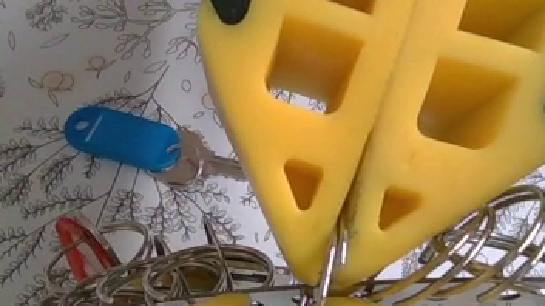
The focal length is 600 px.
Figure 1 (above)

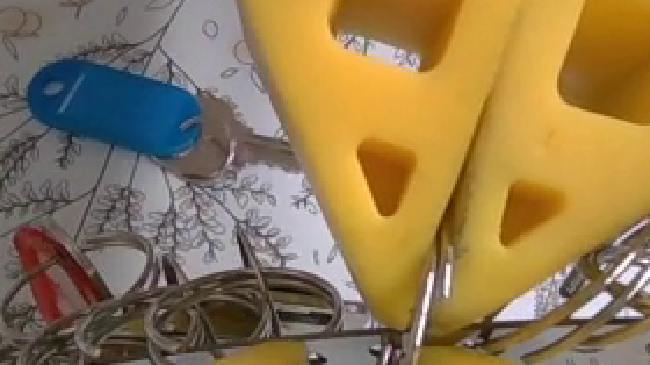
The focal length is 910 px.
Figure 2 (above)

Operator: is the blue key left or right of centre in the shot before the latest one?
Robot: left
